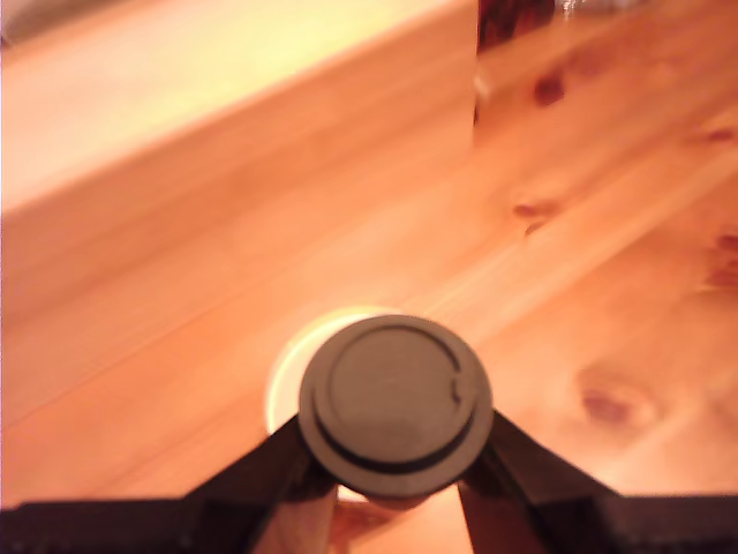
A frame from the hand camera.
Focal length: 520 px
Determine whether the point at x=574, y=423 is positioned at a distance of less than 20 inches from the camera. Return a boolean.

true

depth from camera for the point at x=394, y=398
Roughly is fine.

4 inches, roughly.

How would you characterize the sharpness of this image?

Soft and somewhat blurry

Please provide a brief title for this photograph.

Gripper Holding a Round-Topped Object

From the camera's point of view, how much farther is the point at x=317, y=216 than the point at x=200, y=223? Roughly is fine.

Approximately 2 inches.

The point at x=695, y=433 or the point at x=10, y=60: which one is farther away from the camera?

I'd go with the point at x=10, y=60.

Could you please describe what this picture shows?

Dark gripper fingers hold an object with a round, grey-brown top above a knotty wooden surface, with a pale circular shape partly visible behind it.

